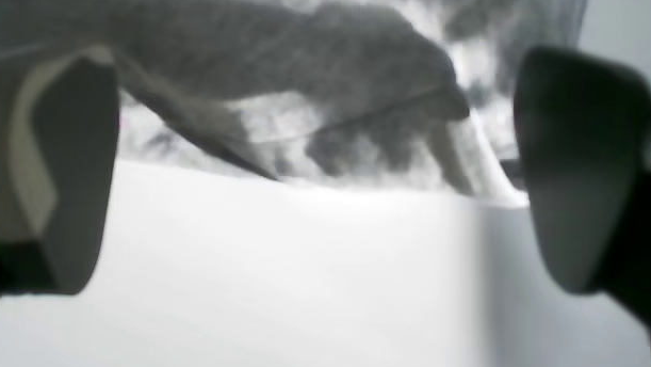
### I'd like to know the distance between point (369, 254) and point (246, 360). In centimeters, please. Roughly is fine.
5

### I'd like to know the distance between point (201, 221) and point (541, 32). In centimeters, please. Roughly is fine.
12

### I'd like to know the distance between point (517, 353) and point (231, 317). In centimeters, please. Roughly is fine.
9

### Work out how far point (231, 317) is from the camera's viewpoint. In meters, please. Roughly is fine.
0.19

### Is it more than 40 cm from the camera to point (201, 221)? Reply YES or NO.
NO.

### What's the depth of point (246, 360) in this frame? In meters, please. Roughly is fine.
0.19

